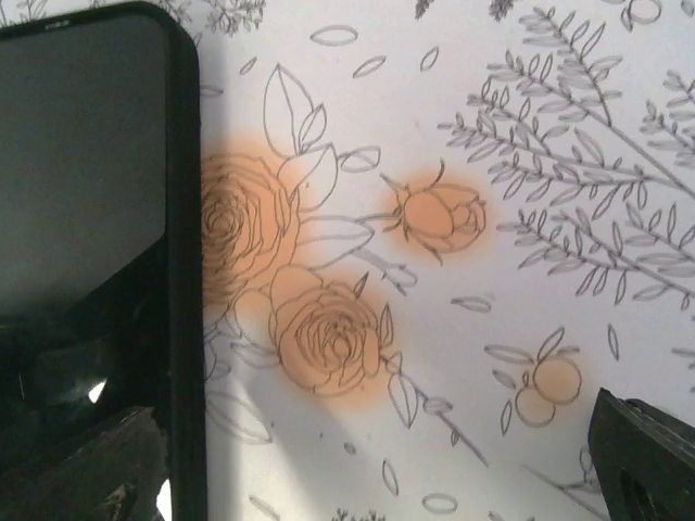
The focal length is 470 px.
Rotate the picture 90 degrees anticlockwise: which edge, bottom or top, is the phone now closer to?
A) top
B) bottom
B
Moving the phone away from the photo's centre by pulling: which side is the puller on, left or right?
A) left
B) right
A
